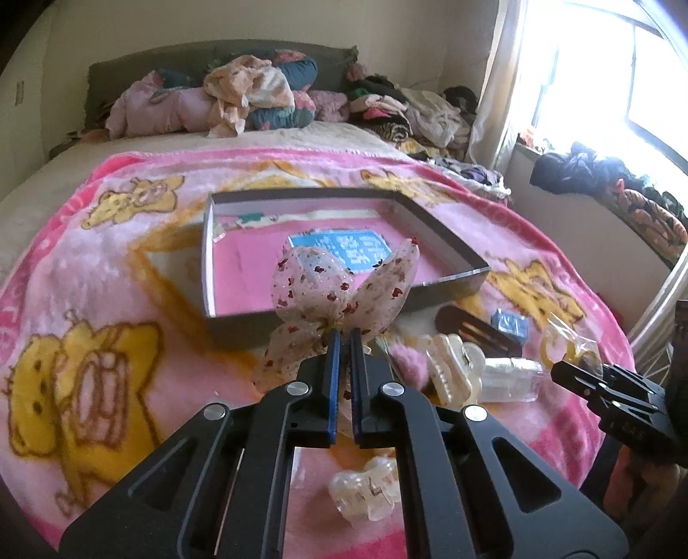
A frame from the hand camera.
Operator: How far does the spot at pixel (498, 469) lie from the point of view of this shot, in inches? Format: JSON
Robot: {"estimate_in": 1.5}
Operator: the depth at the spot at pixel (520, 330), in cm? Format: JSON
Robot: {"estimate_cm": 21.9}
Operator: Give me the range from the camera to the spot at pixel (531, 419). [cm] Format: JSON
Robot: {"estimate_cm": 17.1}
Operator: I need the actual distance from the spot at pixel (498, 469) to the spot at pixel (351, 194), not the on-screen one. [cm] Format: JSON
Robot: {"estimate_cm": 40.1}
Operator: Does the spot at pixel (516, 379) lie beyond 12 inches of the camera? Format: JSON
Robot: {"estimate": false}
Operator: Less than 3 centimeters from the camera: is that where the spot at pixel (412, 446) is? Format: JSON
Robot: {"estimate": false}
